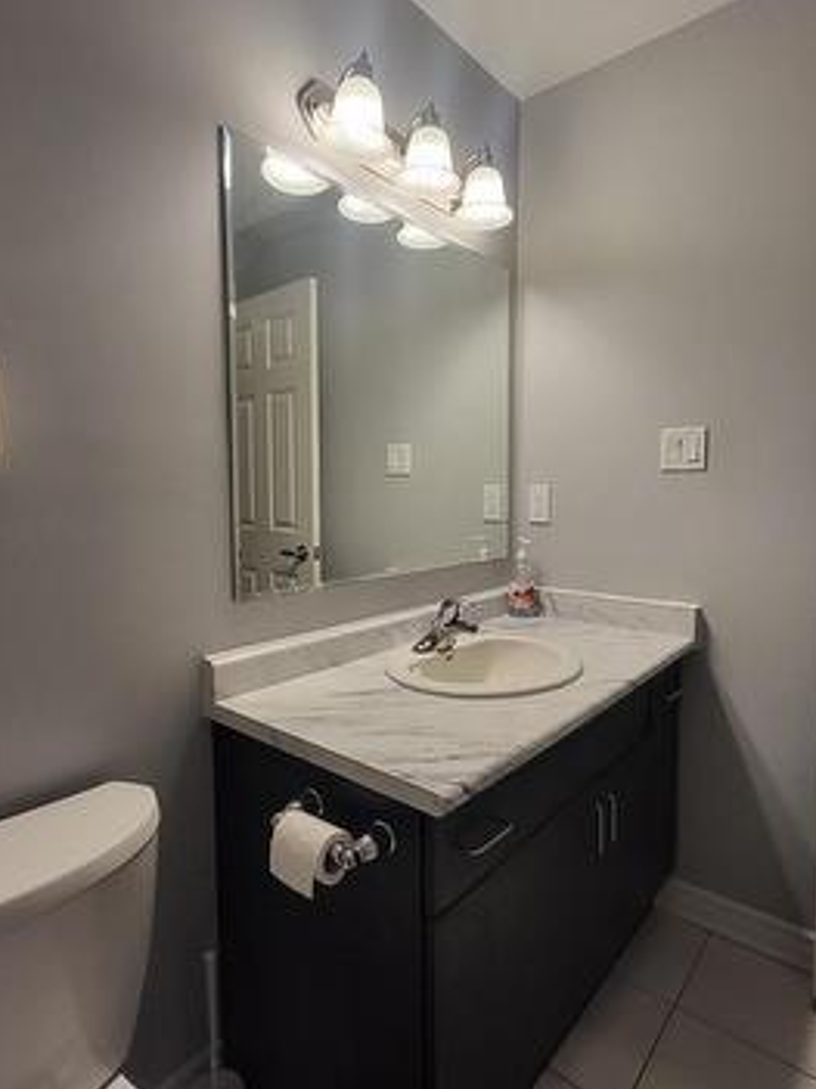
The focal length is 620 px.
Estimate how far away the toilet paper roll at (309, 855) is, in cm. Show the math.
Endpoints: (269, 836), (342, 872)
True size ≈ 11.3 cm
Size in the image = √((342 - 269)² + (872 - 836)²) = 81 px
Depth = focal length × true size / size in the image = 620 × 11.3 / 81 = 86.5 cm
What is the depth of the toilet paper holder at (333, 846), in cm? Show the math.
Endpoints: (268, 839), (397, 839)
True size ≈ 18.3 cm
Size in the image = 397 - 268 = 129 px
Depth = focal length × true size / size in the image = 620 × 18.3 / 129 = 88.0 cm
